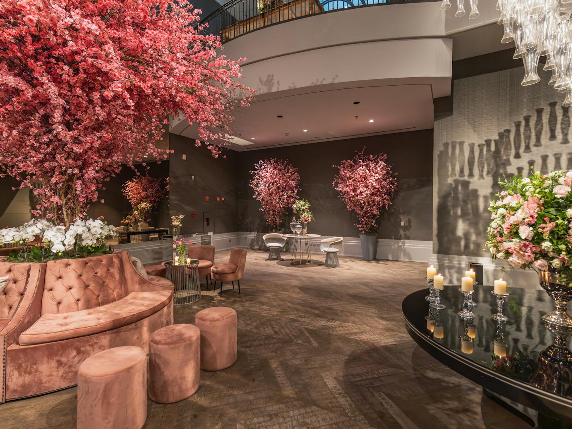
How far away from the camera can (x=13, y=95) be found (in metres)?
2.41

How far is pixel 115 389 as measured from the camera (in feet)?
5.87

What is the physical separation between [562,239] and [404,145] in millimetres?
7306

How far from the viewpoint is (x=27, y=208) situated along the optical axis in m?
4.32

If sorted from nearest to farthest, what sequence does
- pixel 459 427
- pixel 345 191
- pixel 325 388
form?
pixel 459 427
pixel 325 388
pixel 345 191

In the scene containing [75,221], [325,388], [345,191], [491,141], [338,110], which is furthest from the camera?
[345,191]

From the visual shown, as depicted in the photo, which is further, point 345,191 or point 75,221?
point 345,191

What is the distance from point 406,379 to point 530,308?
112cm

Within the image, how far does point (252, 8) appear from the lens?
670 centimetres

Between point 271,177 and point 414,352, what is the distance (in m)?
7.36

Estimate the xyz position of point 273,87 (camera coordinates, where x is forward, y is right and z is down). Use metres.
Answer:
(5.36, -0.24, -2.33)

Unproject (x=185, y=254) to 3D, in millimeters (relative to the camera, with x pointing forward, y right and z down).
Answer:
(5028, -1742, 688)

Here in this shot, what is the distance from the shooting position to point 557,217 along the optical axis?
65.4 inches

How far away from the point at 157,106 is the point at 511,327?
132 inches

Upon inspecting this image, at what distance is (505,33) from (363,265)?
5.55m

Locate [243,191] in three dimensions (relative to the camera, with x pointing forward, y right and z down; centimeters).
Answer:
(1086, -158, -87)

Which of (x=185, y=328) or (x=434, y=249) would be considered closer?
(x=185, y=328)

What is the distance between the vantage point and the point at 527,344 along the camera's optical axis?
162 cm

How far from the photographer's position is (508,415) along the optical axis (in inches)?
82.3

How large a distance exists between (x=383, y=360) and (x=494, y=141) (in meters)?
3.96

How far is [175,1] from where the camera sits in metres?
3.12

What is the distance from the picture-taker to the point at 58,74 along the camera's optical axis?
2453mm
